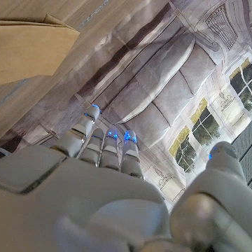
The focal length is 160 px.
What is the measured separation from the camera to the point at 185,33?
744mm

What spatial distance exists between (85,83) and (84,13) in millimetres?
294

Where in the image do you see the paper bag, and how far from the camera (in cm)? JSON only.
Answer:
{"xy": [19, 48], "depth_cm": 22.8}

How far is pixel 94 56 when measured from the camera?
2.113 ft

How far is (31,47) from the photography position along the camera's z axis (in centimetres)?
24.2

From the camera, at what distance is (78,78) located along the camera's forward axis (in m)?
0.626

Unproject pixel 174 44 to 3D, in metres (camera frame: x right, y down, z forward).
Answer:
(0.217, -0.336, 0.711)

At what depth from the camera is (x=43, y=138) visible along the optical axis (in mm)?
632

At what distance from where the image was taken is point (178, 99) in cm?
72.0

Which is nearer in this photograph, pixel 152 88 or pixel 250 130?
pixel 152 88

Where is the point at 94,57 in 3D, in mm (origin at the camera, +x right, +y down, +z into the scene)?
(-129, -257, 643)

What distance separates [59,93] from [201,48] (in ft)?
2.156

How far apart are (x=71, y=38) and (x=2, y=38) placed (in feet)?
0.396

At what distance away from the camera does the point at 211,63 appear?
759 millimetres

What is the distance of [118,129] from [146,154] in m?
0.183

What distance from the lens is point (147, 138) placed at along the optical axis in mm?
688

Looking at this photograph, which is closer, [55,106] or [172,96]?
[55,106]

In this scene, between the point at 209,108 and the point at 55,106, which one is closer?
the point at 55,106
